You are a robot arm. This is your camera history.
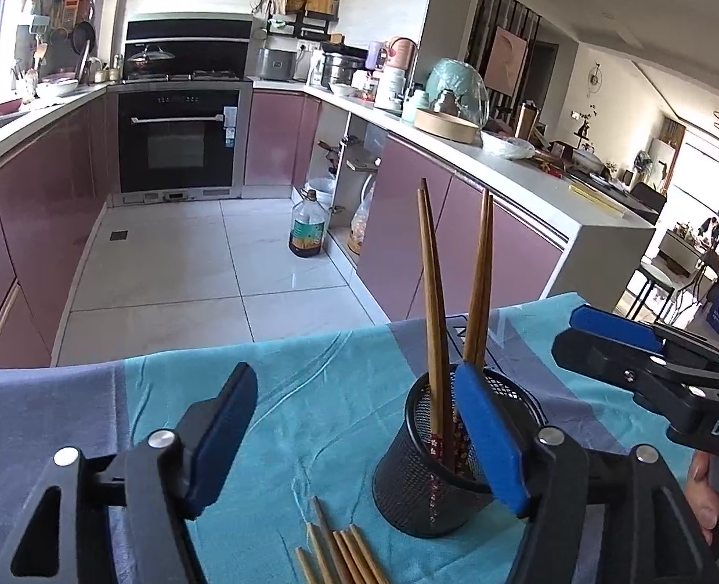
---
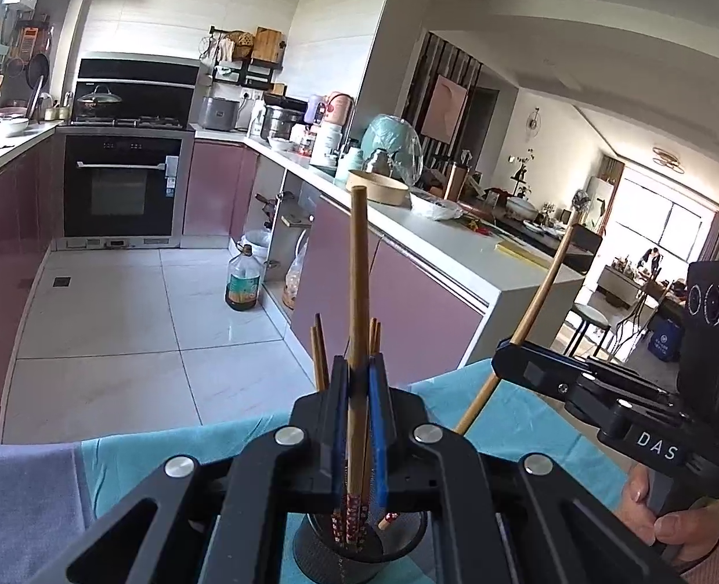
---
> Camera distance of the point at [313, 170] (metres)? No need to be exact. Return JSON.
{"value_m": 1.4}
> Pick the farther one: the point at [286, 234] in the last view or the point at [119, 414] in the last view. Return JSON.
{"value": "point at [286, 234] in the last view"}
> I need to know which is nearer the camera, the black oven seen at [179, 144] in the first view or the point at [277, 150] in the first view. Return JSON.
{"value": "black oven seen at [179, 144] in the first view"}
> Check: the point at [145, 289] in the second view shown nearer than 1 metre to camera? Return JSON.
{"value": false}
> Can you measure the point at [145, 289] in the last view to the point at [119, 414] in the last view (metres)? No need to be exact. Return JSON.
{"value_m": 0.9}
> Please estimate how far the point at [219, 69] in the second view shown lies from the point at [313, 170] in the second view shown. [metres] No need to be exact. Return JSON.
{"value_m": 1.5}
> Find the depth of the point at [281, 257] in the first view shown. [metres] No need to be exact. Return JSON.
{"value_m": 1.8}
